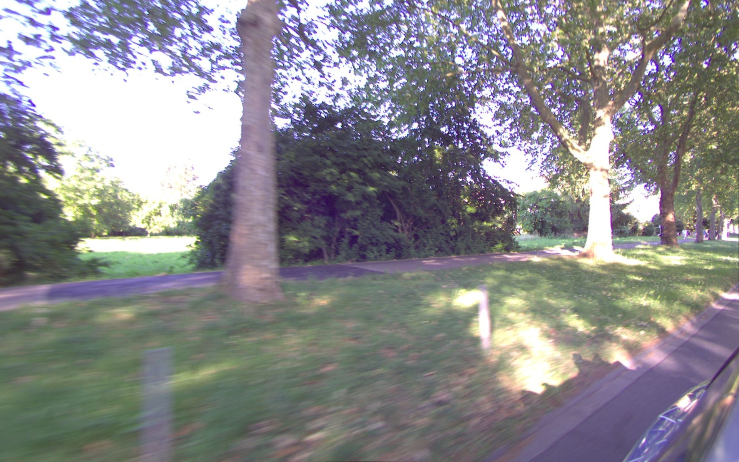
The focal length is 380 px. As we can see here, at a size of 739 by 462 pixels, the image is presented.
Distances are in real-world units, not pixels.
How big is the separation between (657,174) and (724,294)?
16.6 m

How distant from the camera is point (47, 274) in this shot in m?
8.96

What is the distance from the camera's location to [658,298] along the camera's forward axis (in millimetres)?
6715

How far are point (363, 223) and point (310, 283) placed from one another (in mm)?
7063

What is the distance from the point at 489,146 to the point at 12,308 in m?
21.7

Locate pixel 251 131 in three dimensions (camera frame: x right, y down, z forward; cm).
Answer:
(-178, -145, 603)

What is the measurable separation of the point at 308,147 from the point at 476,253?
9183mm

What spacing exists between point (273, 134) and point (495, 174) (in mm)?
19812

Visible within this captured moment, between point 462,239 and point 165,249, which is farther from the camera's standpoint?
point 165,249

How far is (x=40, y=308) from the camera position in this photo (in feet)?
16.8

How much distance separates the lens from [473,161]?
21.9 metres

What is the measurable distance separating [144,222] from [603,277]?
62.6 metres

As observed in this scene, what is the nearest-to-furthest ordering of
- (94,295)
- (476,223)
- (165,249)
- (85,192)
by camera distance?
(94,295), (476,223), (165,249), (85,192)

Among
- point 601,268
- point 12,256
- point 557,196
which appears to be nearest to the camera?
point 12,256

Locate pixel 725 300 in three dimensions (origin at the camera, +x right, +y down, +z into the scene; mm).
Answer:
(7838, 1539, 8296)

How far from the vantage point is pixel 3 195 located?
9.94 m

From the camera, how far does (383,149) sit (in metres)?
15.4

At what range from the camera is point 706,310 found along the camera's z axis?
6.97 m

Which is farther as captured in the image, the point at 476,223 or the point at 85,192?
the point at 85,192

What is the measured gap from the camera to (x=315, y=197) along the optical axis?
13447 millimetres

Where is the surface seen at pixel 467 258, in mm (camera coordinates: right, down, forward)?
(3986, 1197, 14783)

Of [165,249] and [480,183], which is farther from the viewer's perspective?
[165,249]

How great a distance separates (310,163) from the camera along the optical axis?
12854 mm
